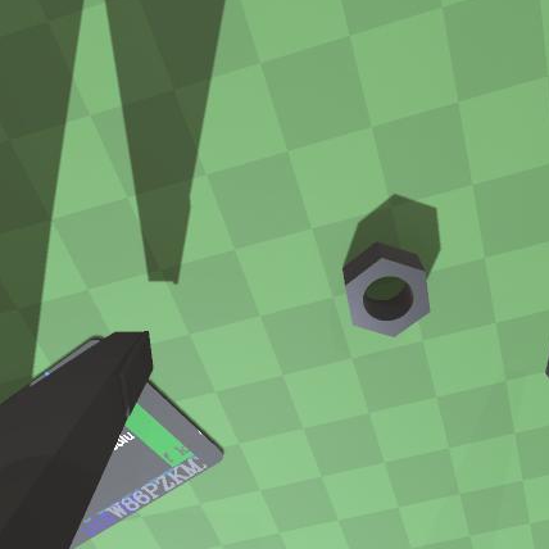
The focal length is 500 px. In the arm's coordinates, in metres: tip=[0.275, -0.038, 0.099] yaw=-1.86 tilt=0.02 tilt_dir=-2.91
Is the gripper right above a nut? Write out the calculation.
Nut: pixel (391, 308)
Going straight down, the gripper lands at: (346, 321)
Error right in the image ≈ 0.011 m
Error up in the image ≈ 0.006 m
Image right, in the arm's axes = (cos(yaw), sin(yaw)) = (cos(-1.86), sin(-1.86)) = (-0.285, -0.958)
Image up, in the arm's axes = (-sin(yaw), cos(yaw)) = (0.958, -0.285)
Move = error right · image right + error up · image up = 0.011 · (-0.285, -0.958) + 0.006 · (0.958, -0.285) = (0.003, -0.012) m
Goal = tip + move = (0.275, -0.038) + (0.003, -0.012) = (0.278, -0.050) m
Distance to move = √(0.003² + (-0.012)²) = 0.012 m
Lined up (within 0.02 m)? 0.012 < 0.02, so yes
